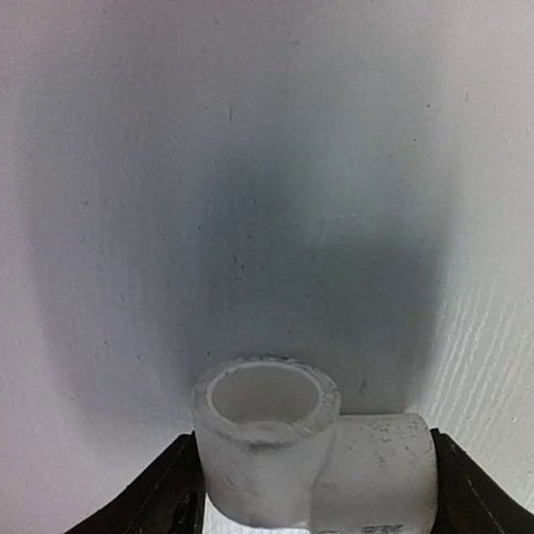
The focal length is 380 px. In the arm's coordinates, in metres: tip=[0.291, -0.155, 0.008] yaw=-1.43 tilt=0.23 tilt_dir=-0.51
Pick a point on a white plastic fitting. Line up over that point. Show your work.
White plastic fitting: pixel (288, 462)
Where the gripper would land: (318, 451)
Offset right in the picture ≈ -0.010 m
Offset up in the picture ≈ 0.018 m (measured in the arm's xy plane; from this camera angle, the point appears below the landing spot)
Picture right, in the arm's axes = (cos(yaw), sin(yaw)) = (cos(-1.43), sin(-1.43)) = (0.140, -0.990)
Picture up, in the arm's axes = (-sin(yaw), cos(yaw)) = (0.990, 0.140)
Move = offset right × picture right + offset up × picture up = -0.010 × (0.140, -0.990) + 0.018 × (0.990, 0.140) = (0.016, 0.012) m
Goal = tip + move = (0.291, -0.155) + (0.016, 0.012) = (0.307, -0.143) m
Length of the move = √(0.016² + 0.012²) = 0.02000 m
Lined up already (within 0.02 m)? 0.02000 ≥ 0.02, so no
